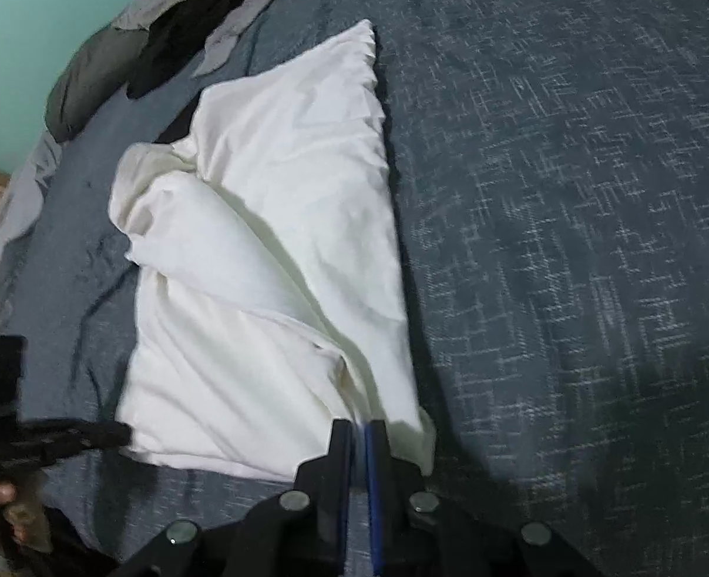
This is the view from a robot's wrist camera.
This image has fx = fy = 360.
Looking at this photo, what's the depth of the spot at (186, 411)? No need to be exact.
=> The camera is 19cm from the spot at (186, 411).
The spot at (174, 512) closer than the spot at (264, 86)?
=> Yes.
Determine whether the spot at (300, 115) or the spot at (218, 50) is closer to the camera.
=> Looks like the spot at (300, 115).
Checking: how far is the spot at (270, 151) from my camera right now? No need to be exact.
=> It's roughly 25cm from the lens.
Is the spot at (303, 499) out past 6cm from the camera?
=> Yes.
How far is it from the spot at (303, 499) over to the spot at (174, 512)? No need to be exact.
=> Roughly 20cm.
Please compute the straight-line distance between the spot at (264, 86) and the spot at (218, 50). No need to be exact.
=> That's roughly 27cm.
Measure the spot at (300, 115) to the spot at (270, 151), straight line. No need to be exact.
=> Looks like 4cm.
